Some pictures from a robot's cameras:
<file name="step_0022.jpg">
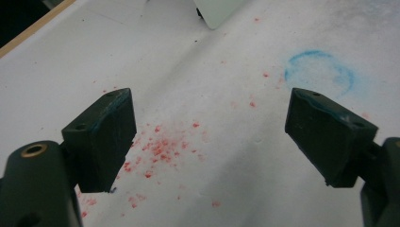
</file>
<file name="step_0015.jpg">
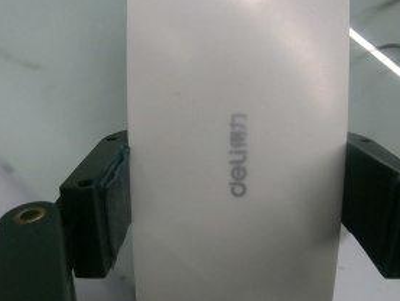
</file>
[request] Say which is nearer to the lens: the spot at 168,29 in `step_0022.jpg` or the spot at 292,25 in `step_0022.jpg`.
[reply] The closer one is the spot at 292,25 in `step_0022.jpg`.
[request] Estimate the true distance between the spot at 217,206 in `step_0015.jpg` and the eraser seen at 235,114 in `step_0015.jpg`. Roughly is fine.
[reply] roughly 27 mm
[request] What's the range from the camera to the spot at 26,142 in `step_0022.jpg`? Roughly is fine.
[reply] It's 156 mm away.
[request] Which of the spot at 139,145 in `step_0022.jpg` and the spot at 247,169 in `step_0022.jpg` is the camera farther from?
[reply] My answer is the spot at 139,145 in `step_0022.jpg`.
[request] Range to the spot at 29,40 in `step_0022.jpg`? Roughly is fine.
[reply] The spot at 29,40 in `step_0022.jpg` sits about 237 mm away.
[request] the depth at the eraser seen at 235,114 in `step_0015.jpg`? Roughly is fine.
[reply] Estimated at 88 mm.
